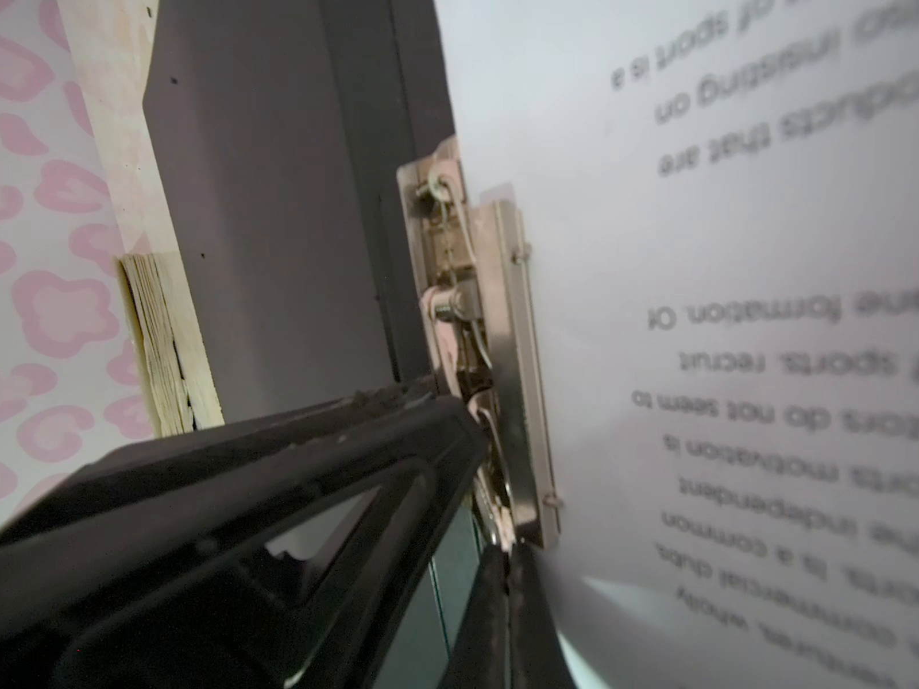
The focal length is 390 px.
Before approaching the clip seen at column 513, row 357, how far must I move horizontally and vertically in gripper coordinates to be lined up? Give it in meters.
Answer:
right by 0.003, up by 0.049
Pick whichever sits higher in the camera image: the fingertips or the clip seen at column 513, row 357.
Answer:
the clip seen at column 513, row 357
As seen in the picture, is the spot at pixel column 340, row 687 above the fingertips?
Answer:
no
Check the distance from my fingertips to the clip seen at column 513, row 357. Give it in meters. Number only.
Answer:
0.050
